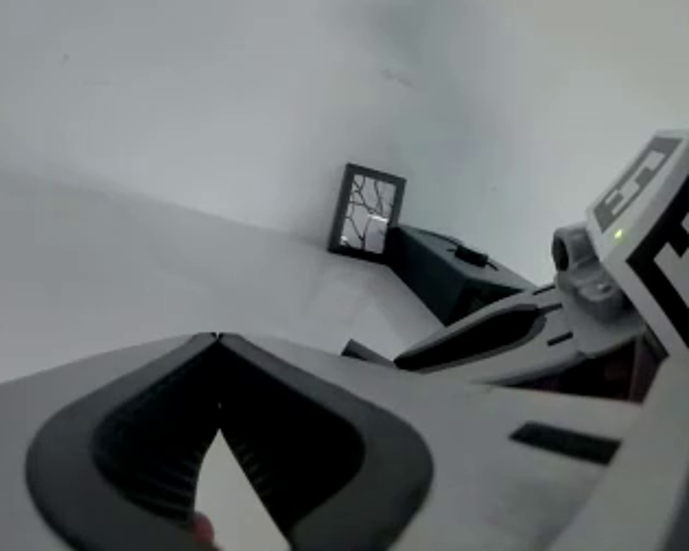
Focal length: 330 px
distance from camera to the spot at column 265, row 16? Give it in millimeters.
403
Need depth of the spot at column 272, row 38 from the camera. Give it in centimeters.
42.1
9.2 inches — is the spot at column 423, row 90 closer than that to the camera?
No.
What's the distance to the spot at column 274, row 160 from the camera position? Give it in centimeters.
50.2
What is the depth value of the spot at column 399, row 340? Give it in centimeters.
37.7
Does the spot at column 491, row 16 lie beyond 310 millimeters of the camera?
Yes.
